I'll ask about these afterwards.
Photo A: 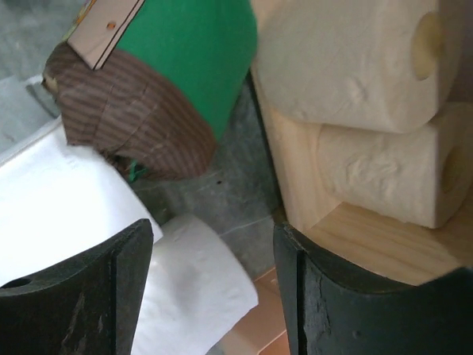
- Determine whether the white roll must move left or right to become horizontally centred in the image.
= left
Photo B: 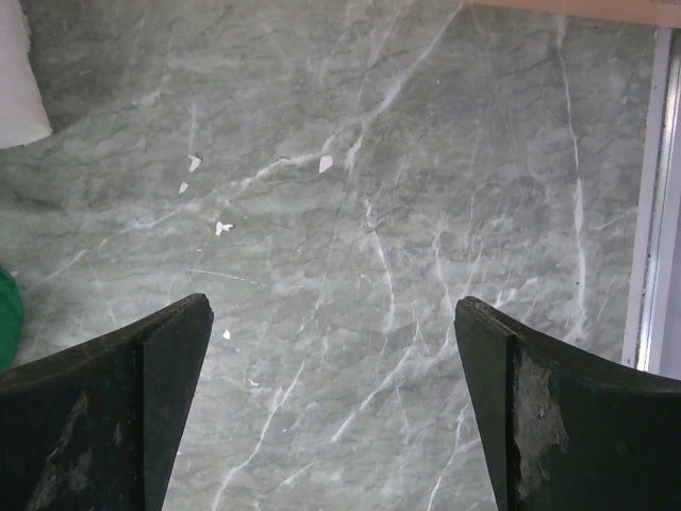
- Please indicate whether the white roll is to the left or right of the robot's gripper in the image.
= left
